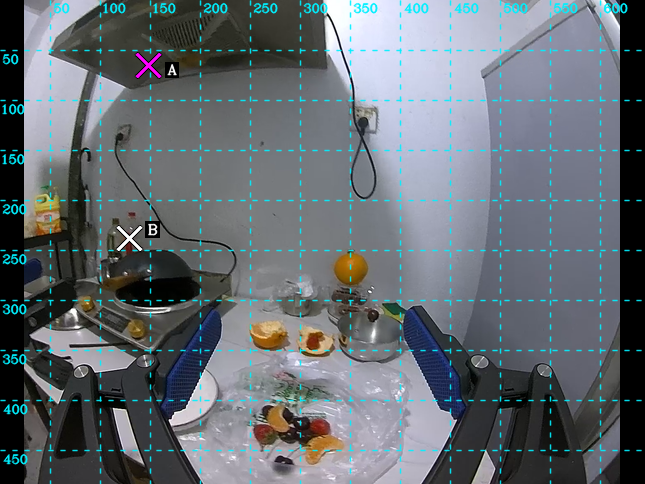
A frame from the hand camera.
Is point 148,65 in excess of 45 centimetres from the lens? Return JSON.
{"estimate": true}
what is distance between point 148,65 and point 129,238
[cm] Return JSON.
{"estimate_cm": 68.5}
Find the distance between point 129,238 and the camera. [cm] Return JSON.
{"estimate_cm": 75.1}
